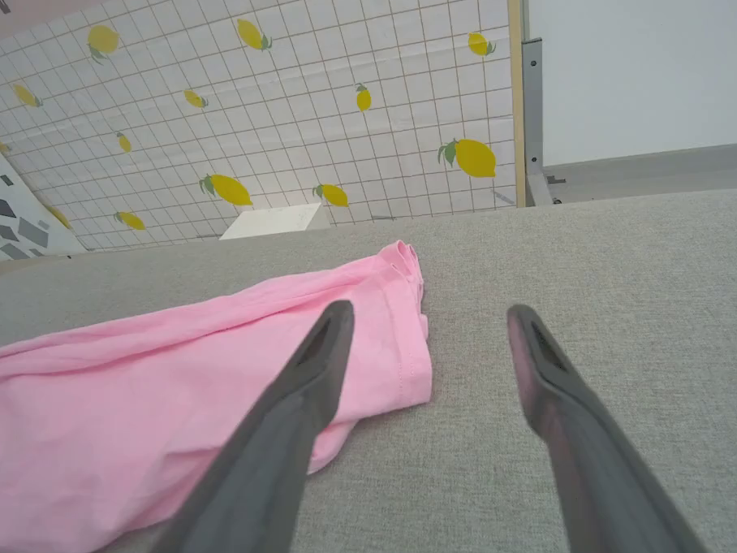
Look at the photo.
Q: What is the distance between the garment seen at (180, 392) and pixel (701, 231), measured point to point? Round it.
A: Approx. 15 in.
Q: I'd like the distance from the camera to pixel (561, 129). Round it.
A: Approx. 35 in.
Q: Can you measure pixel (561, 129) to pixel (450, 523)? Round it.
A: Approx. 38 in.
Q: If I'm looking through this camera, how far away is pixel (619, 49)? Round it.
A: Approx. 30 in.
Q: How far is the garment seen at (180, 392) from where the picture was taken? Round it.
A: Approx. 10 in.
Q: Is pixel (60, 509) nearer to the camera than pixel (450, 523), or the other way round?
A: Pixel (450, 523).
